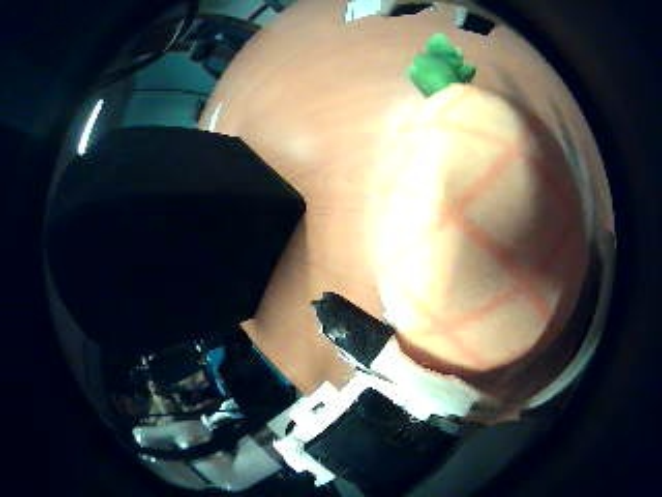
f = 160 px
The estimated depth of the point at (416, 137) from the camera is 8.6 cm.
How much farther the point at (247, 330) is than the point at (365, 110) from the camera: 23.0 cm.
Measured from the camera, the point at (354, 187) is 12.2 cm away.
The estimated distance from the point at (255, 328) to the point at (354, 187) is 33.8 cm.
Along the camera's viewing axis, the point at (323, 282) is 15.5 cm out.
